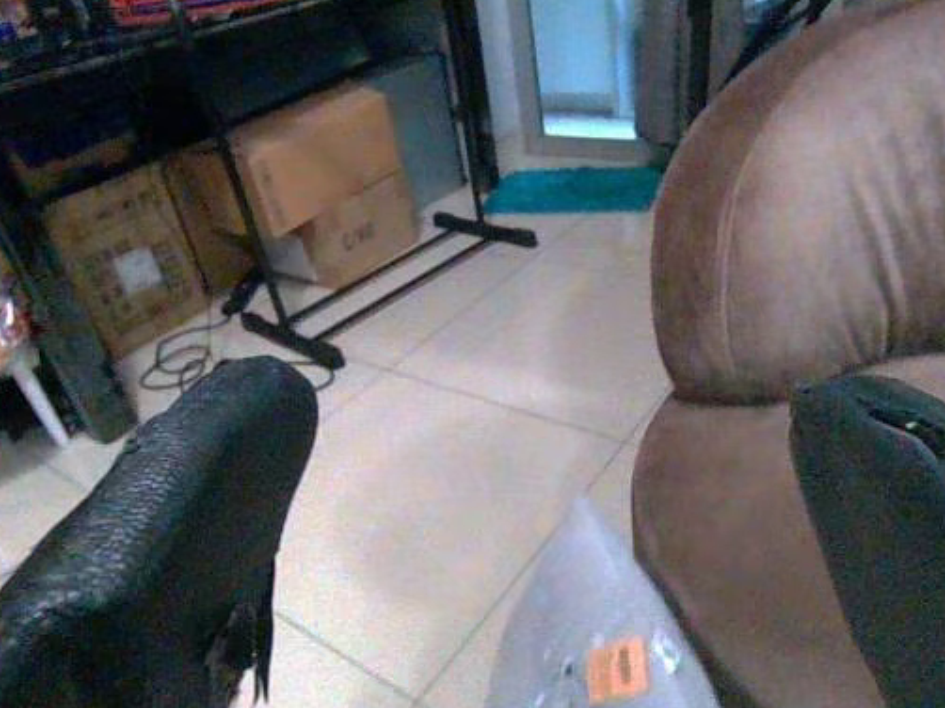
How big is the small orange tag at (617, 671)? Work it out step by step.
Real span: about 4.1 cm
Opposite edges: (612, 642), (622, 700)
Span in the image = sqrt((622 - 612)^2 + (700 - 642)^2) = 59 px
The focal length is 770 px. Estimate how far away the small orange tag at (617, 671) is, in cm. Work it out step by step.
Distance = focal length * real span / span in the image = 770 * 4.1 / 59 = 53.5 cm
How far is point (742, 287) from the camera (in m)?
0.69
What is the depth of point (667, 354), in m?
0.75
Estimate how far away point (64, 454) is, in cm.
150.3
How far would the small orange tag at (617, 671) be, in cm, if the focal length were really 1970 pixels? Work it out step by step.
Distance = focal length * real span / span in the image = 1970 * 4.1 / 59 = 136.9 cm
